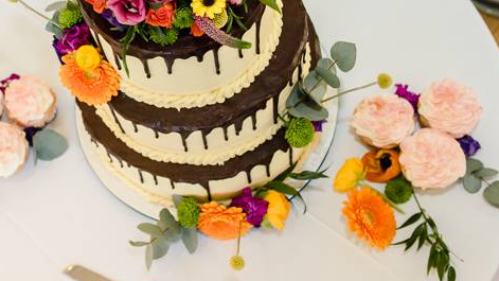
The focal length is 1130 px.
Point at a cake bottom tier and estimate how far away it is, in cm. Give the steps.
Pixel: (189, 174)
Opposite edges: (83, 138), (292, 165)
Size in pixels = sqrt((292 - 83)**2 + (165 - 138)**2) = 211 px
True size ~ 25.9 cm
Depth = focal length * true size / size in pixels = 1130 * 25.9 / 211 = 138.7 cm
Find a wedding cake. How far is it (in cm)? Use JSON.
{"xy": [183, 21], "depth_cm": 117.3}
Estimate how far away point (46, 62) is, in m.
1.631
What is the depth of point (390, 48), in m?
1.517
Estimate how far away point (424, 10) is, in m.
1.534
